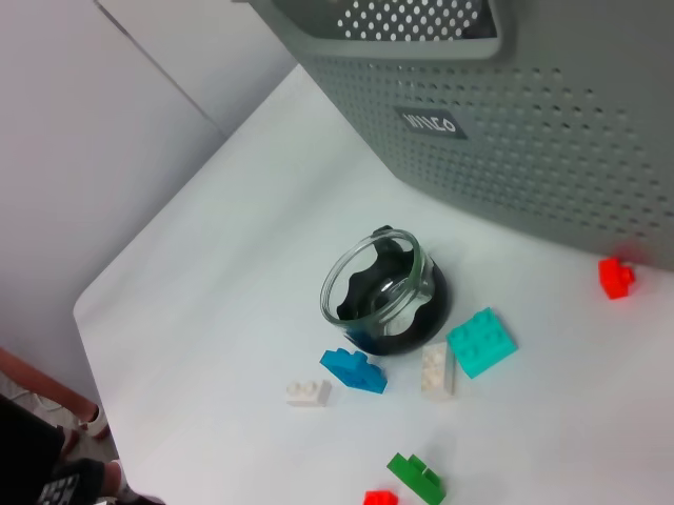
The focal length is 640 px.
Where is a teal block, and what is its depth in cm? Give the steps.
Position in the image: (480, 342)
Endpoints: (456, 357), (502, 327)
Span in the image = sqrt((502 - 456)^2 + (357 - 327)^2) = 55 px
Physical span: about 3.1 cm
Distance = focal length * physical span / span in the image = 640 * 3.1 / 55 = 36.1 cm
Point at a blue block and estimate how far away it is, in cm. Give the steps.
Position in the image: (352, 368)
Endpoints: (335, 352), (381, 393)
Span in the image = sqrt((381 - 335)^2 + (393 - 352)^2) = 62 px
Physical span: about 3.9 cm
Distance = focal length * physical span / span in the image = 640 * 3.9 / 62 = 40.3 cm
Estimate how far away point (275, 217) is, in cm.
62.5
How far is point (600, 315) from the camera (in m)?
0.34
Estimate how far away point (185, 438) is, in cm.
49.6
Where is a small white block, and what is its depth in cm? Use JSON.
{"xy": [312, 394], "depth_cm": 43.2}
